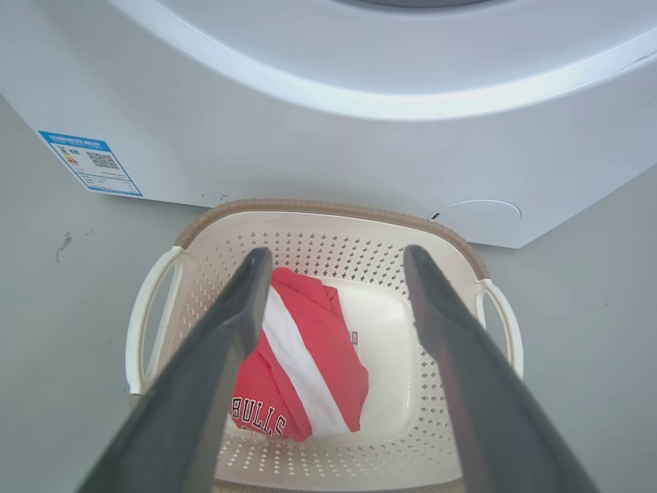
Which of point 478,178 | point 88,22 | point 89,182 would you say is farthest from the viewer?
point 89,182

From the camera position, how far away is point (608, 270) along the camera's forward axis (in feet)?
1.78

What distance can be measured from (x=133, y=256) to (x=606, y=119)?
544 mm

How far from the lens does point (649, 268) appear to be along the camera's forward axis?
1.817ft

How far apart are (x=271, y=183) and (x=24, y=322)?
34.7cm

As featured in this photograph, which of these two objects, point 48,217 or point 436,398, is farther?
point 48,217

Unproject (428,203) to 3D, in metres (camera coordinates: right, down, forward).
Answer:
(0.120, -0.052, 0.404)

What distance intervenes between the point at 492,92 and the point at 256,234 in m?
0.27

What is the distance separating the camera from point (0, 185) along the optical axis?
0.48 metres

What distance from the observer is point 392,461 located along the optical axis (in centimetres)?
32.2

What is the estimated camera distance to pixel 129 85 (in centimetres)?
28.5

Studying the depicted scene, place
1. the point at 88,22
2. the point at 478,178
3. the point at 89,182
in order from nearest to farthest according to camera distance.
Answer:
the point at 88,22 < the point at 478,178 < the point at 89,182

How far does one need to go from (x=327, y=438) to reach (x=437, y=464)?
13.2 cm

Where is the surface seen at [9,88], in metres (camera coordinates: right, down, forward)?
(-0.289, -0.143, 0.300)

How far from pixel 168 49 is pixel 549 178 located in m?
0.37

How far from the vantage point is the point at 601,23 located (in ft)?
0.69

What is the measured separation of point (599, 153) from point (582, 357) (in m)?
0.33

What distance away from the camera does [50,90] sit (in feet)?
0.98

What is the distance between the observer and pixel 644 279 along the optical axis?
0.54 meters

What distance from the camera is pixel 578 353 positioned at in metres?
0.48

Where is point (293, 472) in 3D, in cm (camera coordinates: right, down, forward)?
(-3.0, 19.6, 29.5)

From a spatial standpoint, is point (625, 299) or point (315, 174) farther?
point (625, 299)
